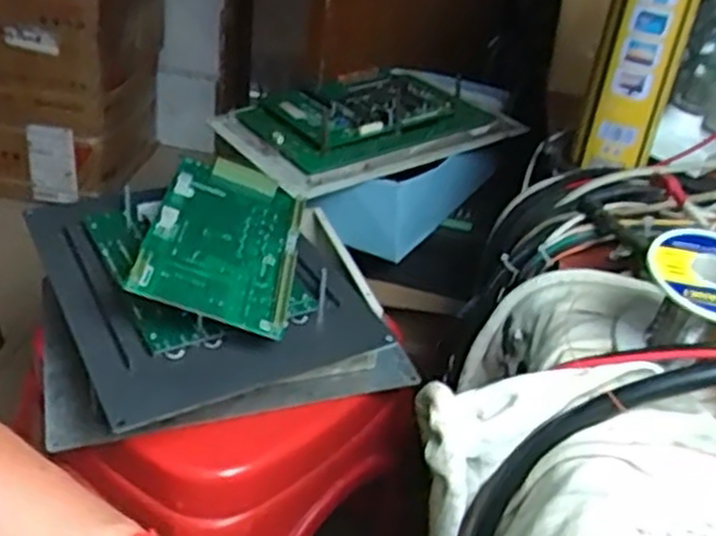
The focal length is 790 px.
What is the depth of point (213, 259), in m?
0.647
